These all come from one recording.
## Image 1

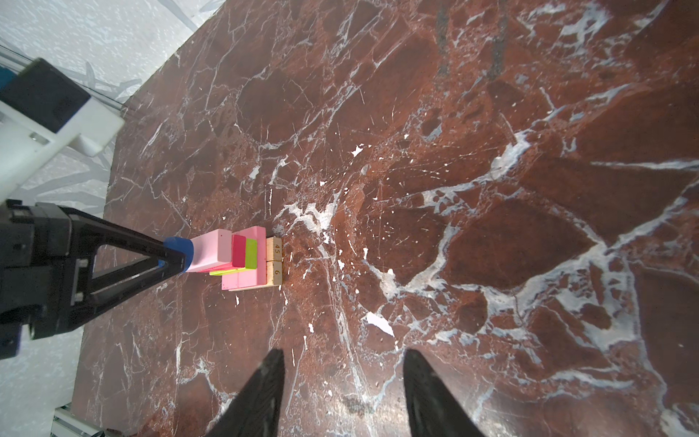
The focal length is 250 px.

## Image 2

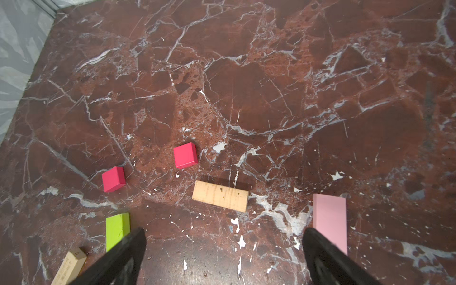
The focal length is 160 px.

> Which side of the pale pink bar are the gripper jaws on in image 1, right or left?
Right.
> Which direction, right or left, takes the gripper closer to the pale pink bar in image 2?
Right.
